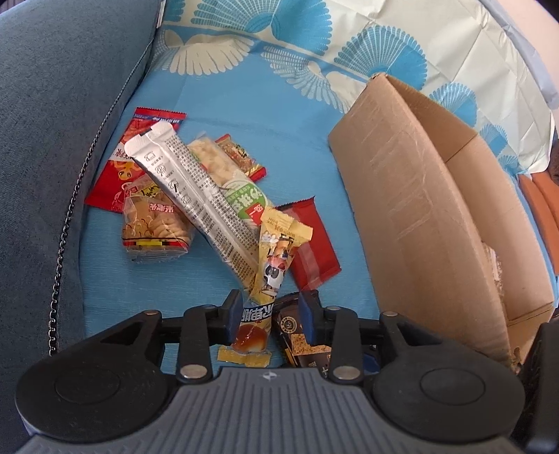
(1) Depth order question: does the yellow bun packet located at (x=257, y=332) come after the blue sofa cover located at (x=245, y=115) going away from the camera?
A) Yes
B) No
Solution: B
(2) How far off is the silver stick pack located at (x=196, y=192) from whoever took this picture?
A) 6.7 in
B) 1.9 in
C) 2.9 in
D) 4.4 in
Solution: A
(3) Say which is more distant from the camera: the open cardboard box located at (x=419, y=210) or the biscuit bag located at (x=154, y=224).
A) the open cardboard box
B) the biscuit bag
Solution: A
